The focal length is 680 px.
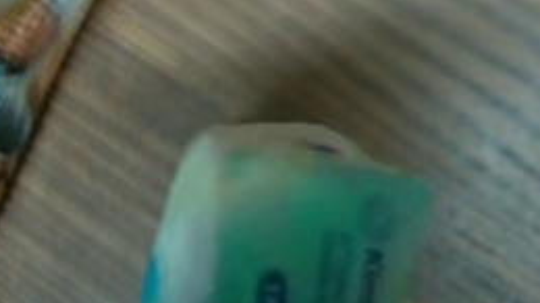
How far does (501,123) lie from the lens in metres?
0.111

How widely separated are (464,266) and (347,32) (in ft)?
0.144

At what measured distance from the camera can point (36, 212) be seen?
121 mm

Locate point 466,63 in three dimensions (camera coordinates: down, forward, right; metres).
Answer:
(-0.015, 0.112, 0.032)

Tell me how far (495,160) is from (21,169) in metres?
0.082

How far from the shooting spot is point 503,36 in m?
0.111

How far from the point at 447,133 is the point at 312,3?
0.104 feet

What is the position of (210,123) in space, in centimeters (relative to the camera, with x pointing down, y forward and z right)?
(-0.5, 11.7, -1.0)

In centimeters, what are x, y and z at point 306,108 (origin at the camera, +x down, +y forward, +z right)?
(-0.7, 11.5, 0.6)

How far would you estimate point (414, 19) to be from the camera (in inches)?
4.47

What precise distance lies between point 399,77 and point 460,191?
2.1cm

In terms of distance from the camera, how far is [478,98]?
0.112 m

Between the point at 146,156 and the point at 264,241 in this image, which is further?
the point at 146,156

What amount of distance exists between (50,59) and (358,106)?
0.051 meters

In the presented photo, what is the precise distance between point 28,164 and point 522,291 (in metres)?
0.088

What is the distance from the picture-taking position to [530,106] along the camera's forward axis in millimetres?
111

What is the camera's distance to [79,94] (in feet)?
0.395

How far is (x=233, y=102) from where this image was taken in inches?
4.61

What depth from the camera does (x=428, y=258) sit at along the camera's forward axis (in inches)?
4.41

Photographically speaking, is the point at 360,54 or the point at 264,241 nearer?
the point at 264,241
